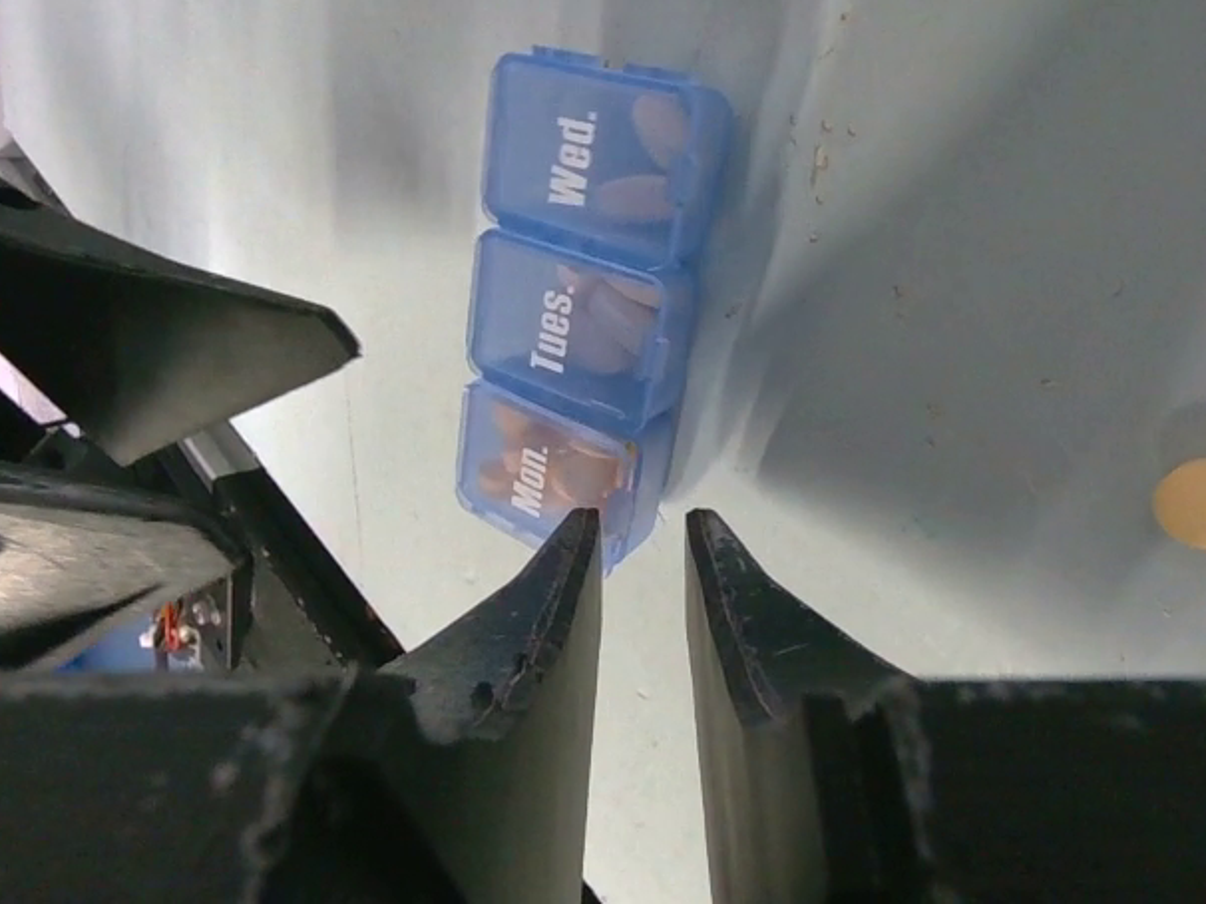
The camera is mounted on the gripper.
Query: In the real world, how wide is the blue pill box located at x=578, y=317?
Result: 28 millimeters
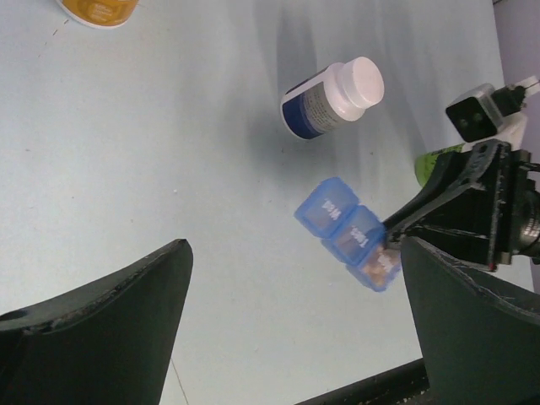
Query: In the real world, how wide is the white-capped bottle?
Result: 47 millimeters
